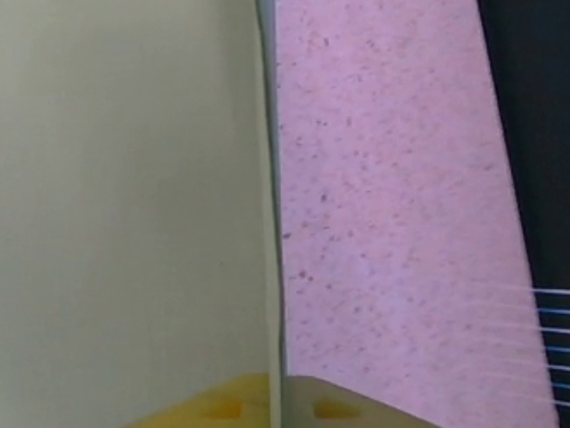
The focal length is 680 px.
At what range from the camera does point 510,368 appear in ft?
1.61

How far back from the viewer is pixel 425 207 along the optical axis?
0.39 meters

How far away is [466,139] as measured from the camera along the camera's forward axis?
0.43 m

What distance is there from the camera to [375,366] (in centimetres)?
34.4

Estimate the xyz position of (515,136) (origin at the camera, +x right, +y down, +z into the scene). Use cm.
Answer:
(17.1, -5.8, 50.4)

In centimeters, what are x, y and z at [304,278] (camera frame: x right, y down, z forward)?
(0.8, 2.7, 29.7)

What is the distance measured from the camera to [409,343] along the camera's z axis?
0.37m

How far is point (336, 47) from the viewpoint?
1.036 feet

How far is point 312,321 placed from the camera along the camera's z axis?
0.30 m

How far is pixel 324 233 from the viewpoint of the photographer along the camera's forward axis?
309mm

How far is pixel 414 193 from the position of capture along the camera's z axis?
37.7 centimetres
